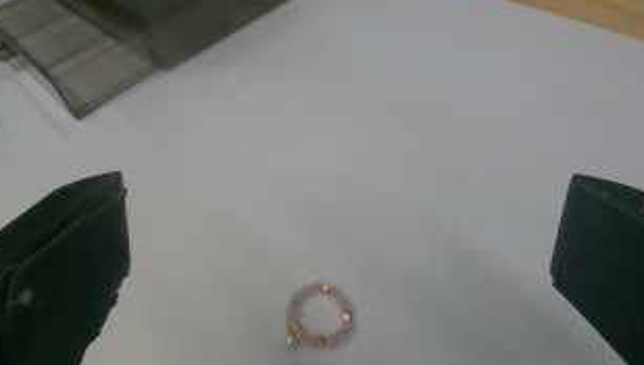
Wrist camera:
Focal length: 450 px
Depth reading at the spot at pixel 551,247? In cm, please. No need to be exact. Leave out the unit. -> 20
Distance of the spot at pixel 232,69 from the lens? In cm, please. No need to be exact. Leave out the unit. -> 30
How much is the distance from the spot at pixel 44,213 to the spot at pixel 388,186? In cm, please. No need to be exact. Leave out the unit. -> 17
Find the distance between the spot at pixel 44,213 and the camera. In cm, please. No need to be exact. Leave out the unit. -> 7
